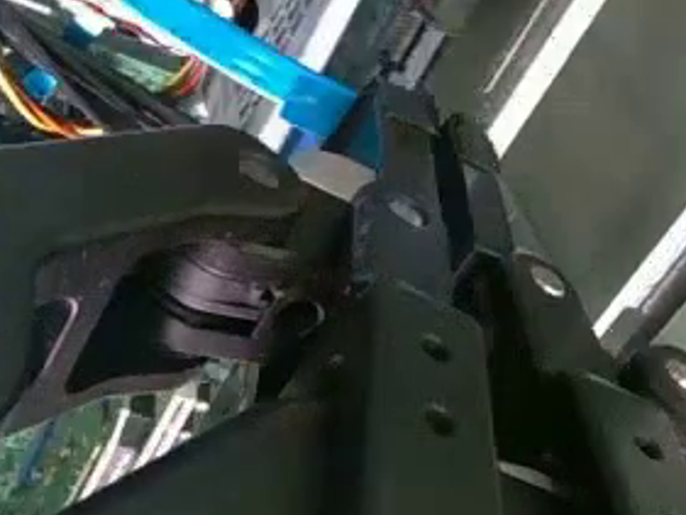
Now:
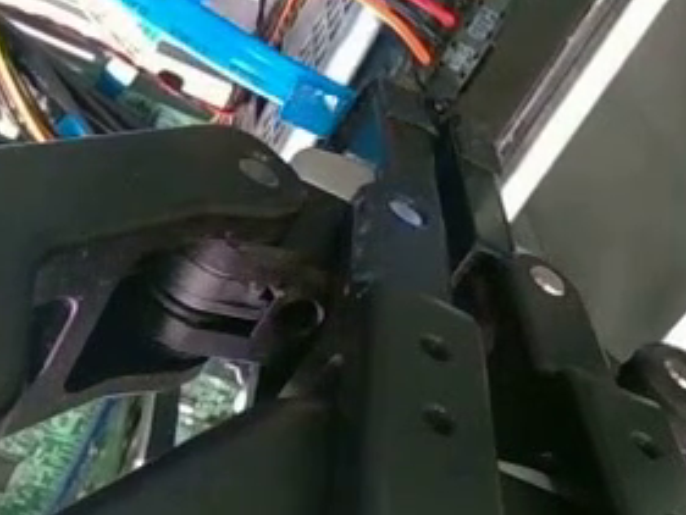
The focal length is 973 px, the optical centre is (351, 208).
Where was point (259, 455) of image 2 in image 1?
on the gripper
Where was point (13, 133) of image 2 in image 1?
out of view
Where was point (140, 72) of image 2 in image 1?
[108, 22]
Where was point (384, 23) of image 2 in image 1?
out of view
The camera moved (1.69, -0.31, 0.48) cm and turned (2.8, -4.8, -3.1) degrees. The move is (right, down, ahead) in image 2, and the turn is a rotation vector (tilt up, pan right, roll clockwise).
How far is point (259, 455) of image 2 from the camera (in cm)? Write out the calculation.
Match in image 1: it moves with the camera, so can't triangulate
Estimated depth ≈ 7.9 cm
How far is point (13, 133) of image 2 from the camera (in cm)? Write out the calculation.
Match in image 1: out of view, so can't triangulate
Estimated depth ≈ 29.5 cm
